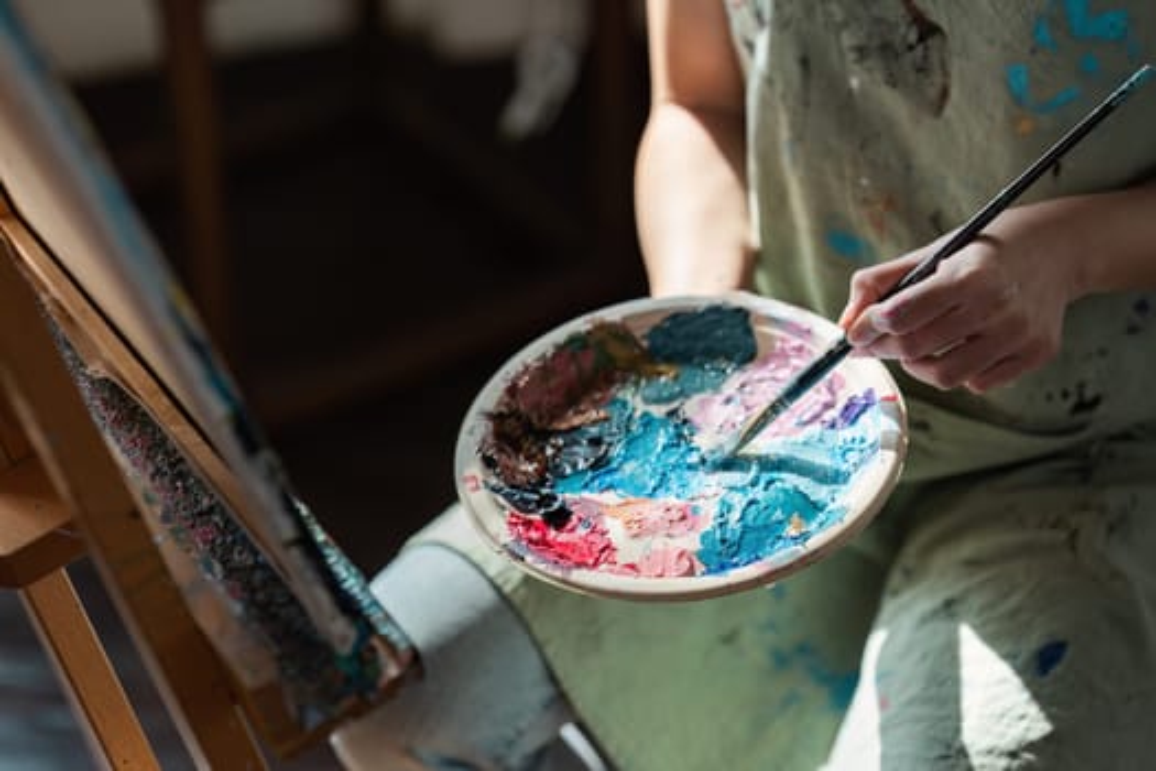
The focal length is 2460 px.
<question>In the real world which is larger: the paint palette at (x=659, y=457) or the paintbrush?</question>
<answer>The paintbrush</answer>
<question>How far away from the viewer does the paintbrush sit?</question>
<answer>4.3 feet</answer>
